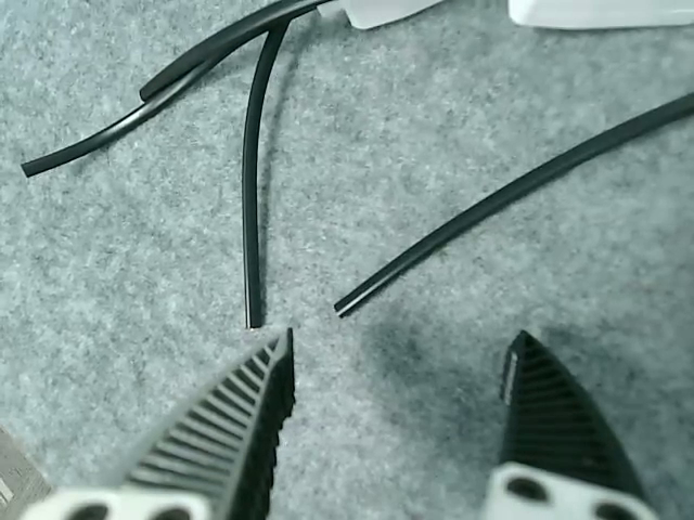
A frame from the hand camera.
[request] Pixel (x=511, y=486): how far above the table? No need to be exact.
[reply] It's 2 inches up.
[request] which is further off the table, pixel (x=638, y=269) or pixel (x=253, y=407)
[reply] Pixel (x=253, y=407) is higher.
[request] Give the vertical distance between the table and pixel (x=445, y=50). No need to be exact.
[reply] Its height is 0 inches.
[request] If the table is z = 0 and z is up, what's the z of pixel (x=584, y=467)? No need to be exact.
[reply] It's 2 inches up.
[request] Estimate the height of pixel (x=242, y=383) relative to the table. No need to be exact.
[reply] It's 2 inches up.
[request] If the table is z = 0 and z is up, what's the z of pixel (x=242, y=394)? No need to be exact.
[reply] Its height is 2 inches.
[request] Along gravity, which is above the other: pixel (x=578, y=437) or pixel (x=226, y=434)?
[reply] Pixel (x=226, y=434) is higher.
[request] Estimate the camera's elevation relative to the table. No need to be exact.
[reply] It's 6 inches up.
